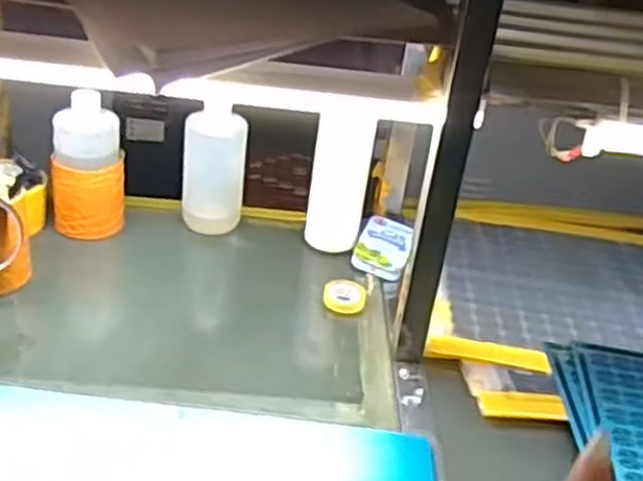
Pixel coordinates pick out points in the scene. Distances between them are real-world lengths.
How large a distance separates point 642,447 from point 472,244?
36.4 cm

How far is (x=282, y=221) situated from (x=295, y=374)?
0.265 meters

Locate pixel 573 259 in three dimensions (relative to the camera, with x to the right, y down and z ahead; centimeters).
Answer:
(32.5, 2.4, 104.4)

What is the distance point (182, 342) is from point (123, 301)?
0.222 m

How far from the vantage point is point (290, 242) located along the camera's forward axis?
984 millimetres

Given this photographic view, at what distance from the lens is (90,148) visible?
88.6 cm

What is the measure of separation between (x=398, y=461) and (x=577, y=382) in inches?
8.56

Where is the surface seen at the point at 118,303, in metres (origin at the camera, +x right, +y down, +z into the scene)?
(-0.245, 0.075, 0.963)

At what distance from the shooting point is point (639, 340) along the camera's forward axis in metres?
0.874

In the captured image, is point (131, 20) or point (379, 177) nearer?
point (131, 20)

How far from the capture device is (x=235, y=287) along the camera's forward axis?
3.224ft

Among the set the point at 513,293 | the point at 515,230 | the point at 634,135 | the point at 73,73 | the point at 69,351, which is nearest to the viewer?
the point at 634,135

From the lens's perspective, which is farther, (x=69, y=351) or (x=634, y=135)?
(x=69, y=351)

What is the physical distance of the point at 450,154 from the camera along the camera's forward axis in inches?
27.25

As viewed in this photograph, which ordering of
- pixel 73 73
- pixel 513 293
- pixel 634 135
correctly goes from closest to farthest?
pixel 634 135 → pixel 73 73 → pixel 513 293

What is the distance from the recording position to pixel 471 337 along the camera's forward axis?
32.92 inches

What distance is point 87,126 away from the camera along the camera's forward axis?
2.884ft

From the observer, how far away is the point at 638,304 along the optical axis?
93.3cm

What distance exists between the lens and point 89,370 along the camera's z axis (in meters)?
0.753

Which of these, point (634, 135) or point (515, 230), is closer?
point (634, 135)

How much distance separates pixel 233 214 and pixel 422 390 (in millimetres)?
335

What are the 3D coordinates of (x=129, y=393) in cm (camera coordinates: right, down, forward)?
(-17.7, 14.1, 73.8)

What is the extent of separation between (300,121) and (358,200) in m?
0.116
